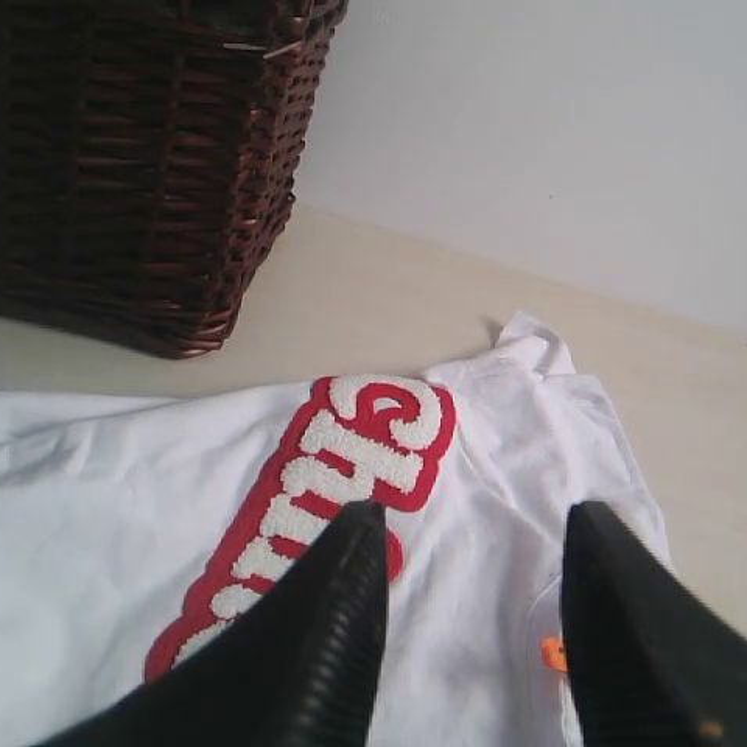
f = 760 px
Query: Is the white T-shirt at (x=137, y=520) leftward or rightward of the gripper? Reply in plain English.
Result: Compared with the jaws, the white T-shirt at (x=137, y=520) is off to the left.
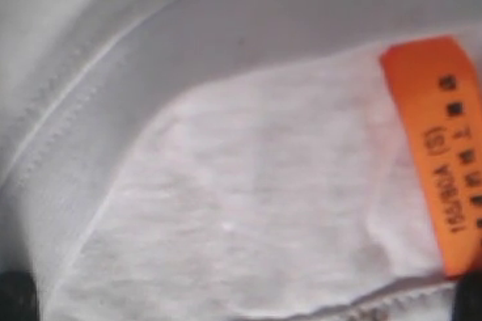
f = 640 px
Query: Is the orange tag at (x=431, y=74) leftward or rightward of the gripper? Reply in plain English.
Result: Compared with the jaws, the orange tag at (x=431, y=74) is off to the right.
